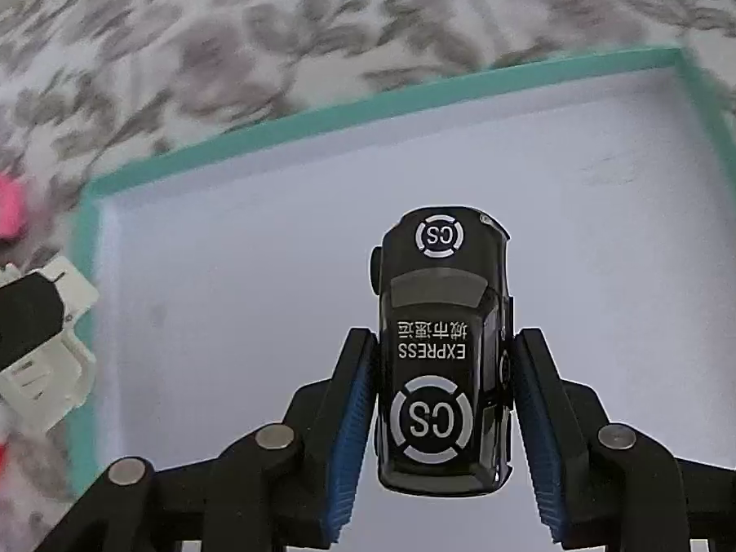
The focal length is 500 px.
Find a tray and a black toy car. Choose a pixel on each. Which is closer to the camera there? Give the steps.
Tray: pixel (724, 134), depth ~ 18.6 cm
Black toy car: pixel (441, 346), depth ~ 10.3 cm
Comparison: 10.3 < 18.6
Closer: black toy car
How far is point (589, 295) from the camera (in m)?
0.19
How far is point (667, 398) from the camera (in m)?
0.17
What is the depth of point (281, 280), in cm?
20.6
